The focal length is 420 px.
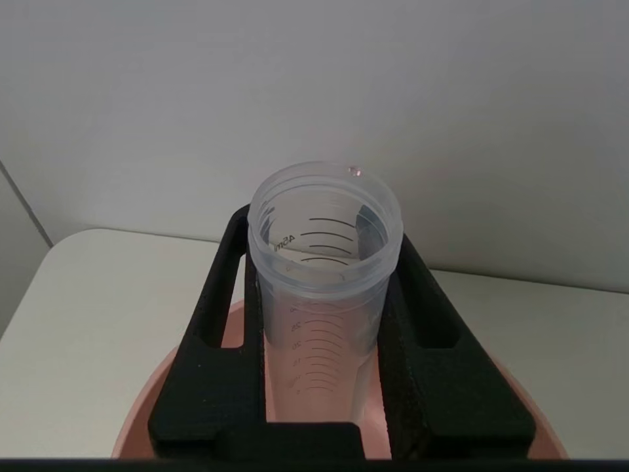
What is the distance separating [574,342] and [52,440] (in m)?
0.288

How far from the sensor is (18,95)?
0.583 feet

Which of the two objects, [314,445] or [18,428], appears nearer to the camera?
[314,445]

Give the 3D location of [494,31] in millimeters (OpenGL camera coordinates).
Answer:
(64, 73, -155)

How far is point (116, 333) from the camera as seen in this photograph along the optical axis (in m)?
0.224

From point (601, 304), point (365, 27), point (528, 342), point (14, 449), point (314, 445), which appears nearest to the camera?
point (314, 445)

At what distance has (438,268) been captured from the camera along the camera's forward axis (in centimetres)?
28.1

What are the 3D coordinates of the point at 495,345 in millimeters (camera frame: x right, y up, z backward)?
(103, -63, -252)

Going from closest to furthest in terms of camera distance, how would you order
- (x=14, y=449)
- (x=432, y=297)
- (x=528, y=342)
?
1. (x=432, y=297)
2. (x=14, y=449)
3. (x=528, y=342)

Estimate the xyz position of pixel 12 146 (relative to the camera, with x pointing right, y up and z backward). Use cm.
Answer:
(-15.5, 4.6, -20.2)

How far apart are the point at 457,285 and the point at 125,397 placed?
0.203 metres

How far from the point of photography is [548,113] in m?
0.183

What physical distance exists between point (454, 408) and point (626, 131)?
0.590ft

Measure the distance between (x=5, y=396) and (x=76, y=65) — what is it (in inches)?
6.50

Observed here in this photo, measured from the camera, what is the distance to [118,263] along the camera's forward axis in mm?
248

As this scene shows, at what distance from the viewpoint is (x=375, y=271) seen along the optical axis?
0.093m

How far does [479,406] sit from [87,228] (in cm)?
25.9

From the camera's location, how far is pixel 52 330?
0.219 metres

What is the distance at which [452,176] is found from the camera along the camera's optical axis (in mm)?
214

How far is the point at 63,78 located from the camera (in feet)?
0.559

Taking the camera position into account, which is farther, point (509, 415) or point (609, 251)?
point (609, 251)

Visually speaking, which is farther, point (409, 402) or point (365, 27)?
point (365, 27)

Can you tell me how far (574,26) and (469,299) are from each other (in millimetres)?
159
